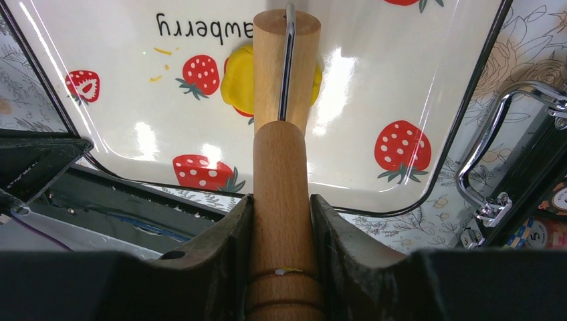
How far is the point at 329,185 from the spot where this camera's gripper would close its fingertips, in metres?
0.148

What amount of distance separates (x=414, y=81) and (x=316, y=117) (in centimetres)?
7.9

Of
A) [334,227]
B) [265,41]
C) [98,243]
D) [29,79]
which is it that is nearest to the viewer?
[334,227]

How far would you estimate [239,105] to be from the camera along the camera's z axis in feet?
0.801

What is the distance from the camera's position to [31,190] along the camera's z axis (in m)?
0.276

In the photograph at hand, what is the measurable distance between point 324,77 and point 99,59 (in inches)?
7.72

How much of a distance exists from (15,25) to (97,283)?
31.9cm

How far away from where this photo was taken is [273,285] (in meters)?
0.099

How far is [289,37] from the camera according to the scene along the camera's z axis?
0.157 metres

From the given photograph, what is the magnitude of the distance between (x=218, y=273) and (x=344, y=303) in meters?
0.033

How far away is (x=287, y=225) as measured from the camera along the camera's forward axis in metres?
0.118

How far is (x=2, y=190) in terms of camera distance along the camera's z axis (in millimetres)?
257

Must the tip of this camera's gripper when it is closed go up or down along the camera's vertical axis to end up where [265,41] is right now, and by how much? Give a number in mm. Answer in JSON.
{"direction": "up", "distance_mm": 87}

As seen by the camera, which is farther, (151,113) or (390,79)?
(151,113)

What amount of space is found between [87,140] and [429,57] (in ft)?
1.092

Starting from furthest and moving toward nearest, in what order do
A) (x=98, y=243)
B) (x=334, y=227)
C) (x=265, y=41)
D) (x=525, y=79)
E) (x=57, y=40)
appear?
(x=98, y=243)
(x=57, y=40)
(x=525, y=79)
(x=265, y=41)
(x=334, y=227)

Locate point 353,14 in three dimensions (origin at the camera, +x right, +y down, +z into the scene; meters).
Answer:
(0.044, -0.099, 0.190)

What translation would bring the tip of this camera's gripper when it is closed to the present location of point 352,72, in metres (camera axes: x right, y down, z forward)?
(0.050, -0.086, 0.065)

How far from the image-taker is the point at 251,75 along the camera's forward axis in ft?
0.740

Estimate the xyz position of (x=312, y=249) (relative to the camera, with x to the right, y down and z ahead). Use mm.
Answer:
(11, 34, 116)

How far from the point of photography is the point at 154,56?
23.9 centimetres

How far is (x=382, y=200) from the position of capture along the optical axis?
0.948 ft

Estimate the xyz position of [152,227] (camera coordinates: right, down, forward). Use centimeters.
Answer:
(-18.8, 8.9, 40.6)

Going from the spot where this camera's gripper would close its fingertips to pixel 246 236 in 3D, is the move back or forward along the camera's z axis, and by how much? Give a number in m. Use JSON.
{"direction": "back", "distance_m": 0.035}

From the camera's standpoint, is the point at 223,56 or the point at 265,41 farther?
the point at 223,56
